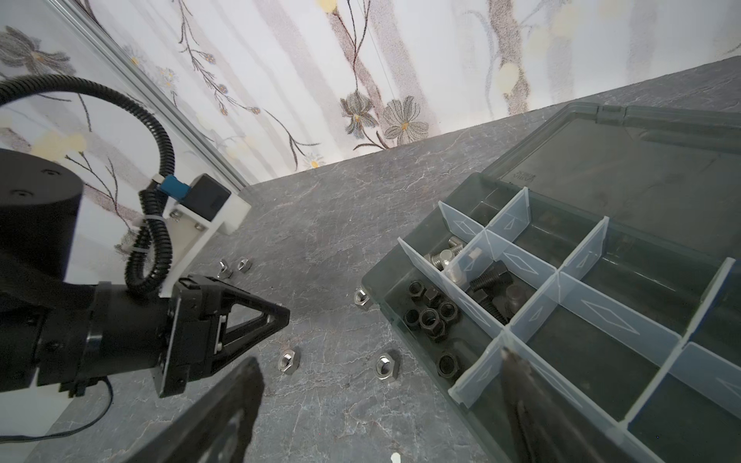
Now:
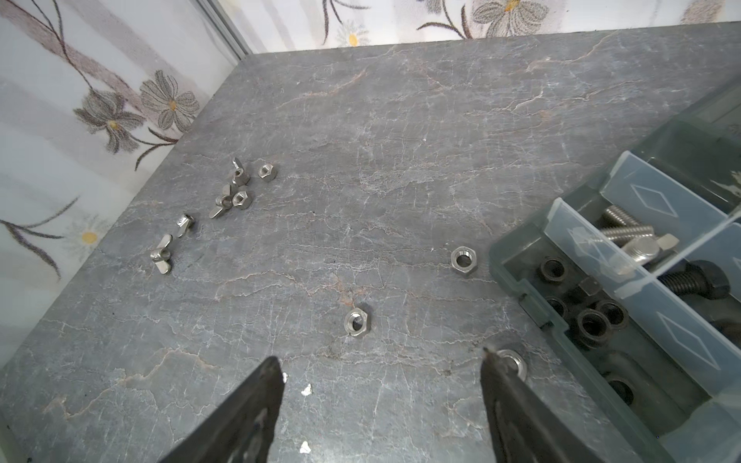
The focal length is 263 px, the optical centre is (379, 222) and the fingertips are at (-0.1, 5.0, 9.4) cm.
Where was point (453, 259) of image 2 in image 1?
[356, 298]
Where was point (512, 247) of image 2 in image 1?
[387, 278]
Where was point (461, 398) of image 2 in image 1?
[354, 403]
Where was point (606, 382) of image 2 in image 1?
[428, 358]
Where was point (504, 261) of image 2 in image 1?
[390, 290]
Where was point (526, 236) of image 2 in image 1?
[398, 269]
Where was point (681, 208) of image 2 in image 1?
[473, 228]
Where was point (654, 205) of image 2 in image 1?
[466, 230]
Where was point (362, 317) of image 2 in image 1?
[291, 355]
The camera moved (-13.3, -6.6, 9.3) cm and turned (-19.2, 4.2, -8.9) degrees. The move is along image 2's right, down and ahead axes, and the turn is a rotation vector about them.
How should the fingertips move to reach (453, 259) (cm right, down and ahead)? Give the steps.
Match in image 1: (356, 298)
Lens distortion: small
Without the rotation = (356, 298) rotated by (19.2, -4.2, 8.9) degrees = (333, 203)
Parallax in x = 333 − 453 = -120 px
Pixels from centre = 333 − 379 = -46 px
Depth = (focal length × move right − pixels from centre × move ahead) / parallax = (263 × (-13.3) − (-46) × 9.3) / (-120) = (-3497.9 − (-427.8)) / (-120) = -3070.1 / (-120) = 25.6 cm
Right of the camera ≈ 7.2 cm
Down from the camera ≈ 3.4 cm
From the fingertips = (right, down, depth) − fingertips = (7.2, 3.4, 25.6) − (-0.1, 5.0, 9.4) = (7.3, -1.6, 16.2) cm
Between the fingers? no
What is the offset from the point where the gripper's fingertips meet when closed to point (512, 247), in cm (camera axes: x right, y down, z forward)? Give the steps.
Match in image 1: (387, 278)
Lens distortion: small
Without the rotation = (387, 278) rotated by (19.2, -4.2, 8.9) degrees = (366, 188)
Parallax in x = 366 − 512 = -146 px
Pixels from centre = 366 − 379 = -13 px
Depth = (focal length × move right − pixels from centre × move ahead) / parallax = (263 × (-13.3) − (-13) × 9.3) / (-146) = (-3497.9 − (-120.9)) / (-146) = -3377 / (-146) = 23.1 cm
Right of the camera = (x − centre x) × depth / focal length = (512 − 379) × 23.1 / 263 = 11.7 cm
Down from the camera = (y − centre y) × depth / focal length = (247 − 222) × 23.1 / 263 = 2.2 cm
From the fingertips = (right, down, depth) − fingertips = (11.7, 2.2, 23.1) − (-0.1, 5.0, 9.4) = (11.8, -2.8, 13.7) cm
Between the fingers? no
